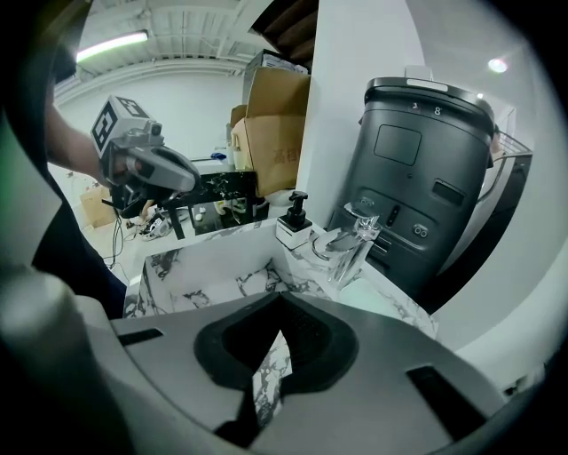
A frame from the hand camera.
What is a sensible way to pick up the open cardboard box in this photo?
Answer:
Support it from underneath with a firm hold on both sides, rather than pulling on its open flaps.
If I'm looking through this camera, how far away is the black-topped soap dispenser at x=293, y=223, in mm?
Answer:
317
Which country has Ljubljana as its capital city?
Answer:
Slovenia
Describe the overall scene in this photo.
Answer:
A wide, round-edged view looks over a white, marble-patterned basin with a pump bottle and a clear, shiny fixture beside it. A large dark grey plastic container stands to the right, and an open cardboard box sits in the background. On the left, a person's arm is next to a handheld device with a black-and-white square marker, in a room with a white ceiling and a bright strip light.
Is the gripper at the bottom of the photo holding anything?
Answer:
No, it doesn't appear to be holding anything.
